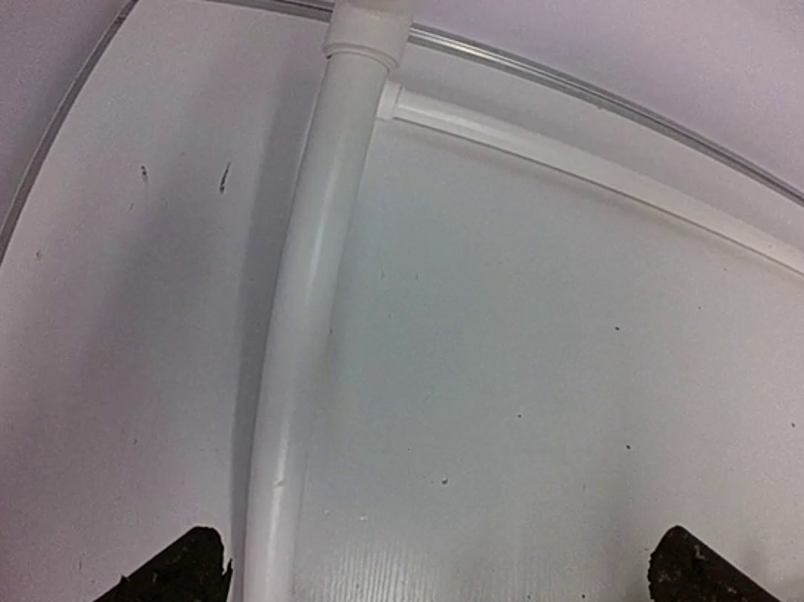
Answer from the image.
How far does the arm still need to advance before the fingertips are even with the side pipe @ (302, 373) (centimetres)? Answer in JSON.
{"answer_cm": 10}
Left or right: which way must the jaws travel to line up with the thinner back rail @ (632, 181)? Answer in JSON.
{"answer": "right"}
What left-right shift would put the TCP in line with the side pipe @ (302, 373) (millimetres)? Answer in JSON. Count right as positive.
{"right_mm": -58}
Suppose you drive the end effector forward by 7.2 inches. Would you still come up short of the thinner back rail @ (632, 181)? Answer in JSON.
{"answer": true}
